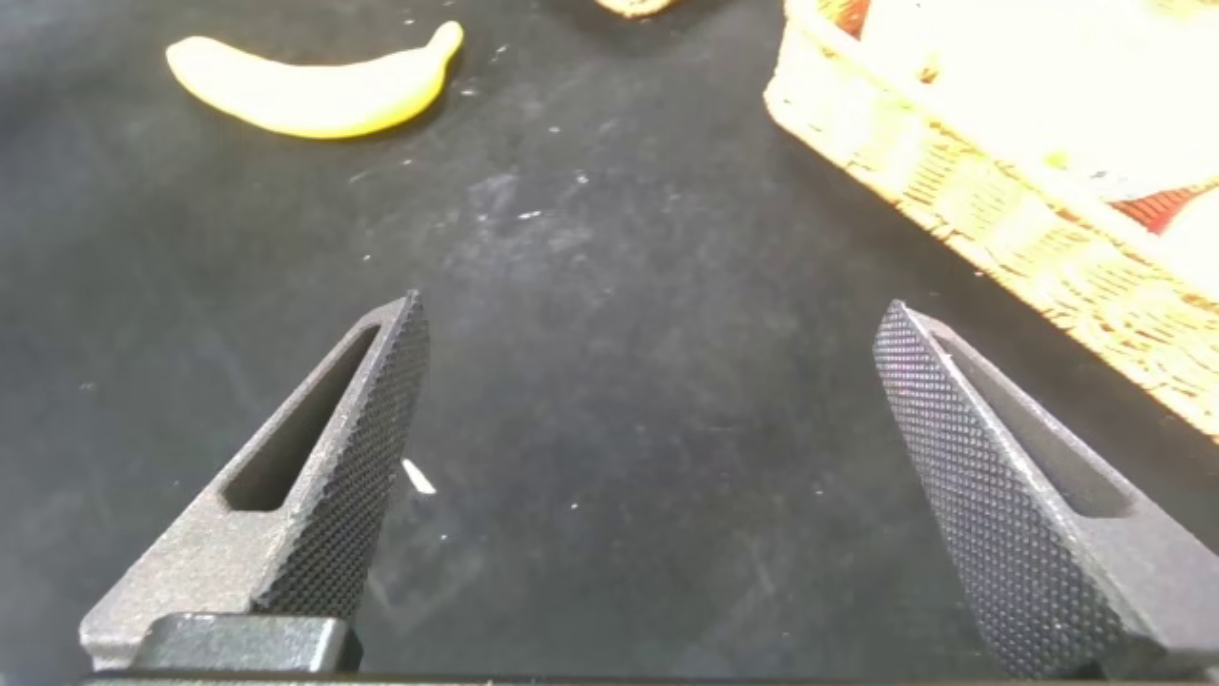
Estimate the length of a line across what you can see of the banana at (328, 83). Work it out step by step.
Real size ≈ 16.1 cm
Edges: (189, 92), (446, 77)
Size in the image = sqrt((446 - 189)^2 + (92 - 77)^2) = 257 px
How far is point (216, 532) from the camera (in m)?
0.079
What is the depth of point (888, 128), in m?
0.289
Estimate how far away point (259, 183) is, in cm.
36.3
